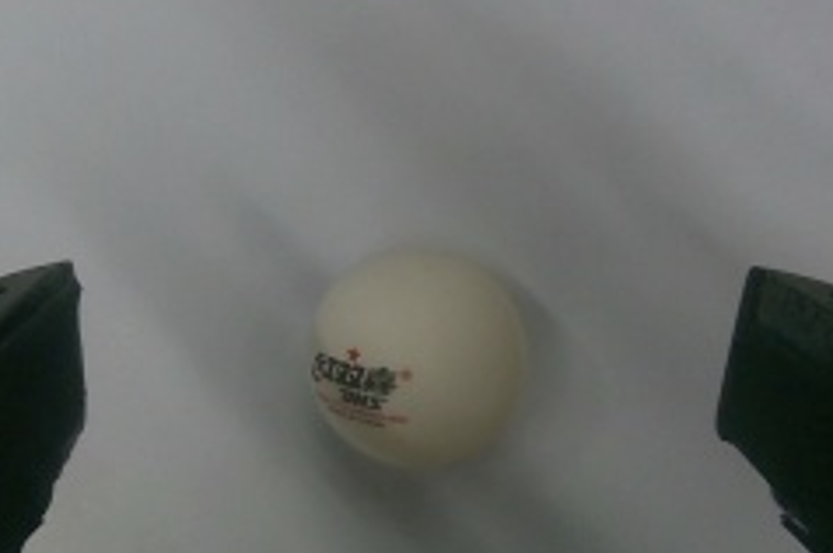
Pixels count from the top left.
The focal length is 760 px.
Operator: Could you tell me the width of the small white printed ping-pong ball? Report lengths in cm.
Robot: 3.7 centimeters
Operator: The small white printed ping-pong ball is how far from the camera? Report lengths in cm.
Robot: 12.2 centimeters
